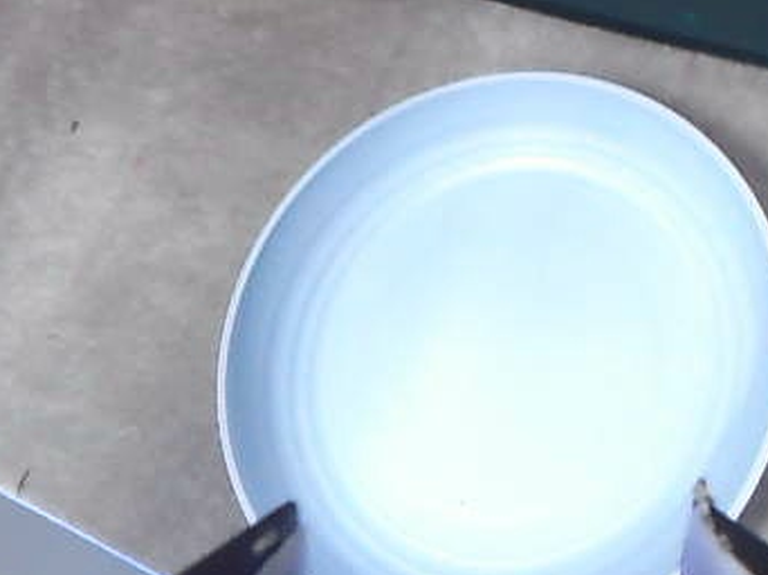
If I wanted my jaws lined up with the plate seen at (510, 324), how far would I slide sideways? right by 6 millimeters
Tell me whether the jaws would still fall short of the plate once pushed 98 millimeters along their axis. yep
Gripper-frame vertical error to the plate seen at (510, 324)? down by 53 millimeters
